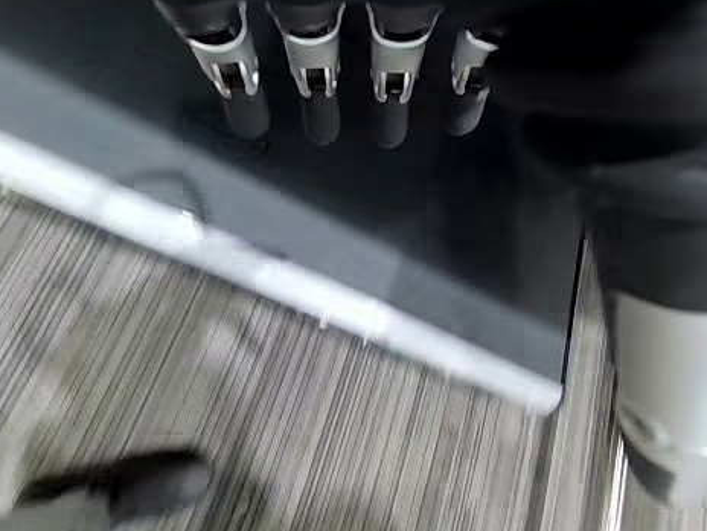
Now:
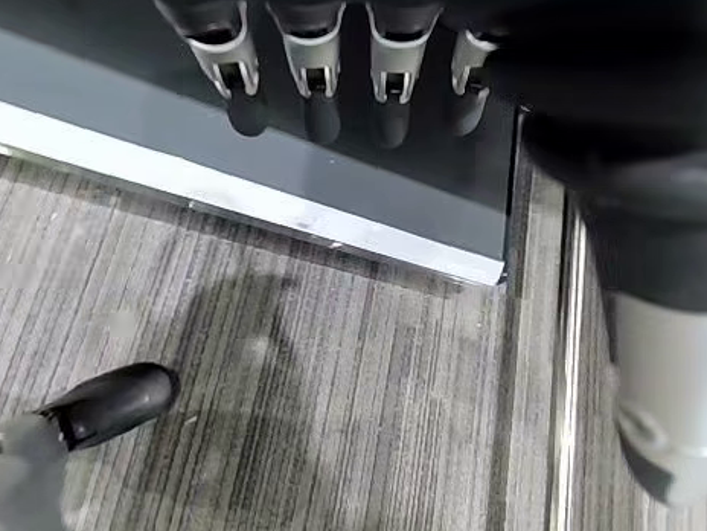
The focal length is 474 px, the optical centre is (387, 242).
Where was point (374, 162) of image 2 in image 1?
[451, 274]
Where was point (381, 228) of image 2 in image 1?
[453, 340]
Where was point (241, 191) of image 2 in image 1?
[334, 295]
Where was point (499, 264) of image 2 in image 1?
[556, 384]
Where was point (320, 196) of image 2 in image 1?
[402, 304]
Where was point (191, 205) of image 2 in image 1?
[286, 302]
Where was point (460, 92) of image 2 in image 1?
on the gripper
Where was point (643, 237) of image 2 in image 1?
on the gripper
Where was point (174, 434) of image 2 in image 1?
[226, 516]
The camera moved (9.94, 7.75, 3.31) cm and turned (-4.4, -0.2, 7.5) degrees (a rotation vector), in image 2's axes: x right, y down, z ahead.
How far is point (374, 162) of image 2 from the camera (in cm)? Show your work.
Same point in image 1: (451, 274)
Lens distortion: small
Corrected for the turn = (451, 274) rotated by (4.4, 0.2, -7.5) degrees = (454, 229)
Parallax in x = 454 - 374 = 80 px
Pixels from centre = 454 - 387 = 67 px
Depth = (focal length * move right - pixels from centre * move ahead) / parallax = (474 * 9.94 - 67 * 3.31) / 80 = (4711.56 - 221.77) / 80 = 4489.79 / 80 = 56.1 cm
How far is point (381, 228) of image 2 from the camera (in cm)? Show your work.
Same point in image 1: (453, 340)
Lens distortion: small
Corrected for the turn = (453, 340) rotated by (4.4, 0.2, -7.5) degrees = (464, 293)
Parallax in x = 464 - 381 = 83 px
Pixels from centre = 464 - 387 = 77 px
Depth = (focal length * move right - pixels from centre * move ahead) / parallax = (474 * 9.94 - 77 * 3.31) / 83 = (4711.56 - 254.87) / 83 = 4456.69 / 83 = 53.7 cm
